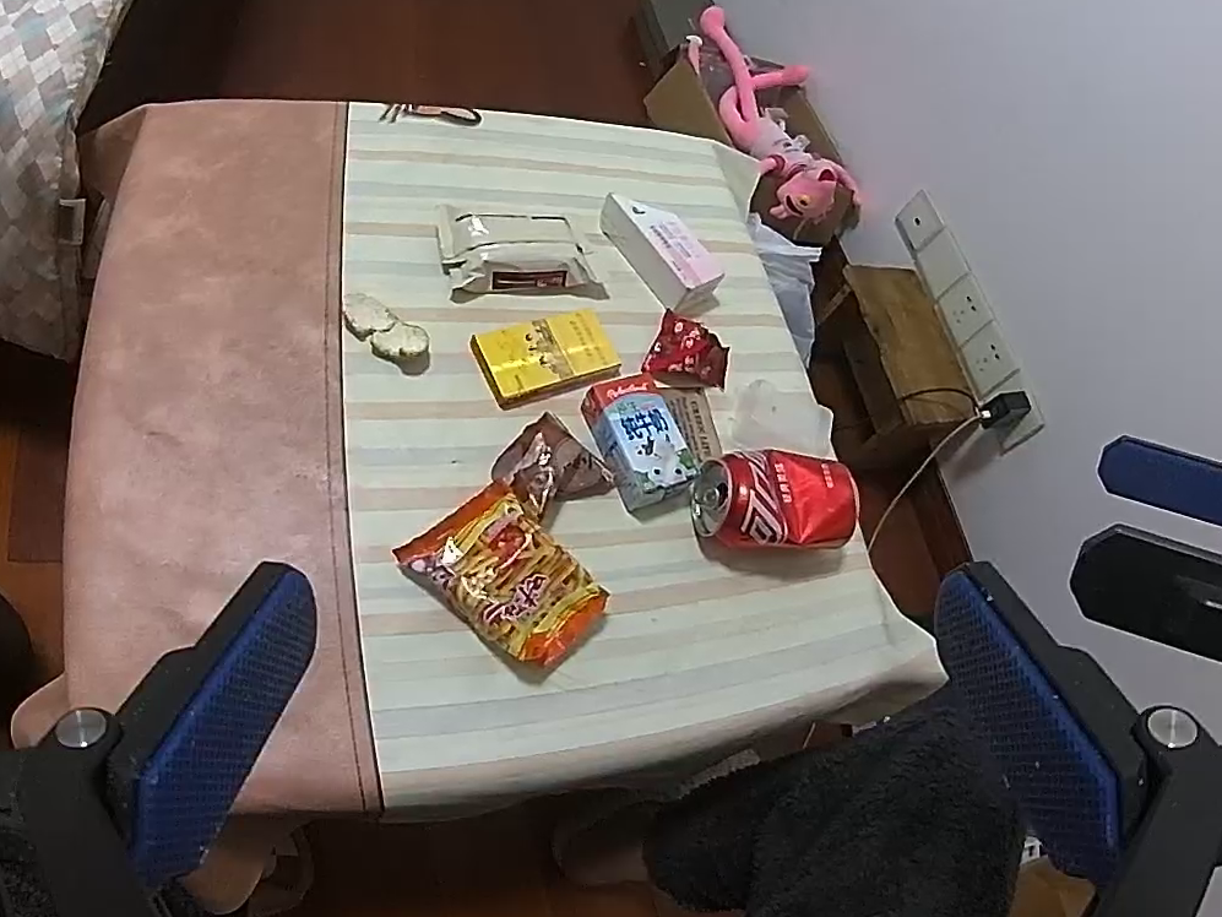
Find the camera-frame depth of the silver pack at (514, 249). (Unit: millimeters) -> About 515 millimeters from the camera.
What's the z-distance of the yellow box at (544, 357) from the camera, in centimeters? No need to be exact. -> The camera is 47 centimeters from the yellow box at (544, 357).
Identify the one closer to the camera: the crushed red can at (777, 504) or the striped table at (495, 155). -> The crushed red can sits closer.
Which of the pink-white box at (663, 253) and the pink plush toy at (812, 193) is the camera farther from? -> That's the pink plush toy.
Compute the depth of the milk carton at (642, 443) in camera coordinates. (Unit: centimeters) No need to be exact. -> Roughly 46 centimeters from the viewpoint.
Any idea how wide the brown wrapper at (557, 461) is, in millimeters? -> I'd estimate 50 millimeters.
